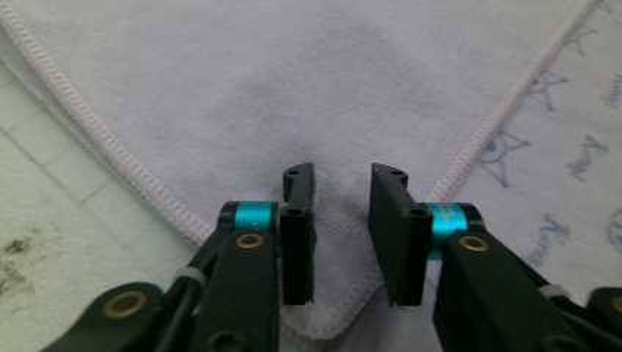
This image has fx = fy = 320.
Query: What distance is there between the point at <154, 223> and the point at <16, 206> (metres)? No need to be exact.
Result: 0.05 metres
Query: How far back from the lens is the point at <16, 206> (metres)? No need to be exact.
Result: 0.11 metres
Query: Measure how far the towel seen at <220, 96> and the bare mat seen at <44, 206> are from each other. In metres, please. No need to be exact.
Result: 0.07 metres
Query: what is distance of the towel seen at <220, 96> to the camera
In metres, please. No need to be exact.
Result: 0.13 metres
